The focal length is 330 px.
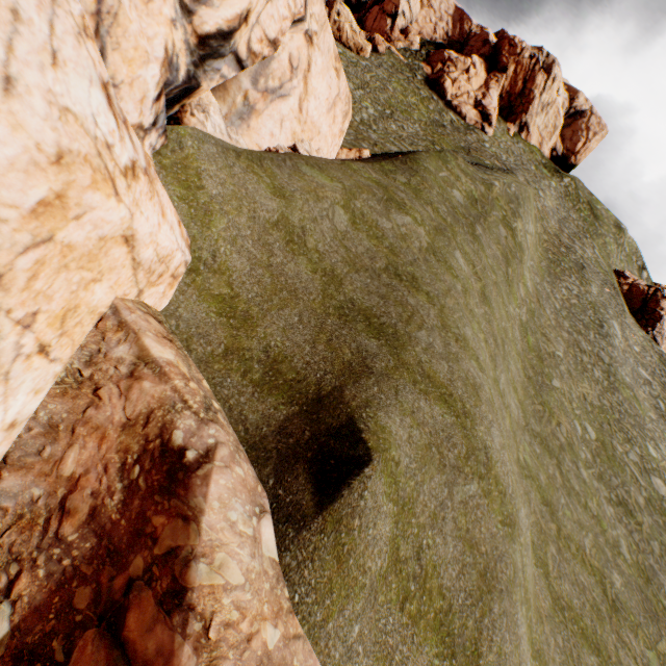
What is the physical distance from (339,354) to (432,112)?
4839cm

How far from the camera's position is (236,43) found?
9.53 meters

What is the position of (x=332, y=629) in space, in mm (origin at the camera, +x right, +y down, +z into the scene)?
(-9, 5182, 5828)

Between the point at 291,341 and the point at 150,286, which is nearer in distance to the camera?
the point at 150,286

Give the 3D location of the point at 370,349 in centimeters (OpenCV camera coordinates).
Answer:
(113, 48, 987)

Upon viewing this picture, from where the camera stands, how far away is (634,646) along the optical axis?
12453mm

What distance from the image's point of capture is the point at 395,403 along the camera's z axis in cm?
879

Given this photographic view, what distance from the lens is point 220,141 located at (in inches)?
428

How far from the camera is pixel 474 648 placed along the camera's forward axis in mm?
7293

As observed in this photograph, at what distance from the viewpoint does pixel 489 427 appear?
405 inches

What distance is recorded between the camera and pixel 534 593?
10625 millimetres

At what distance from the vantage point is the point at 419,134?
3906cm

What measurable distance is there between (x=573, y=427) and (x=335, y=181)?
19.7 meters

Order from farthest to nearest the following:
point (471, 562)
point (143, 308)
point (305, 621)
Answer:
point (471, 562) > point (143, 308) > point (305, 621)

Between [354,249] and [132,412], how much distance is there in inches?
361

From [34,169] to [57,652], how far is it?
630 cm

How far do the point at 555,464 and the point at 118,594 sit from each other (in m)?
18.5

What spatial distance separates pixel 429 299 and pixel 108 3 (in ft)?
36.7

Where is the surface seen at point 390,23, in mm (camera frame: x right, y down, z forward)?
(8889, -47646, 51250)

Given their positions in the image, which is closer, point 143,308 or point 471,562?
point 143,308

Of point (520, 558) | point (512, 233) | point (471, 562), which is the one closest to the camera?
point (471, 562)

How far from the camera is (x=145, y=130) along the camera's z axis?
8188 millimetres

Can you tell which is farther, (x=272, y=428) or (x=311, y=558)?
(x=272, y=428)
